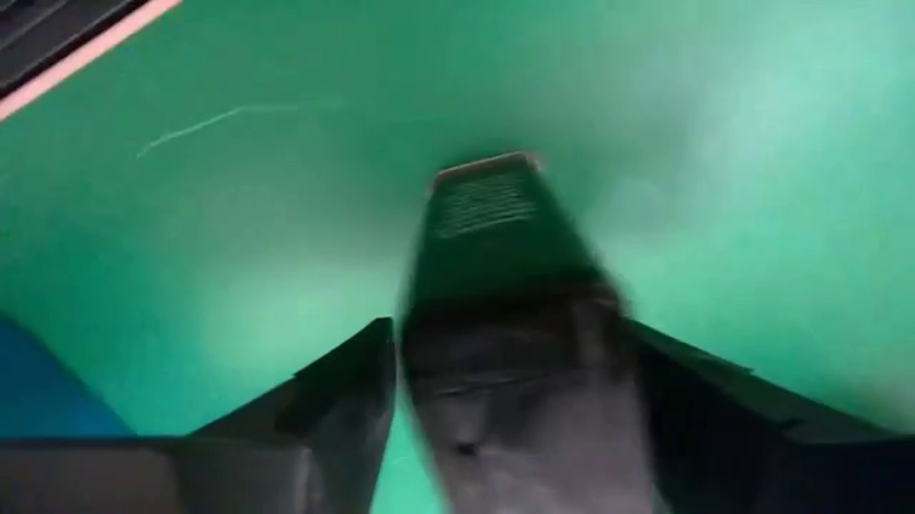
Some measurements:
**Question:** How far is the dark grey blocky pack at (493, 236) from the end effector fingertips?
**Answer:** 40 mm in a straight line.

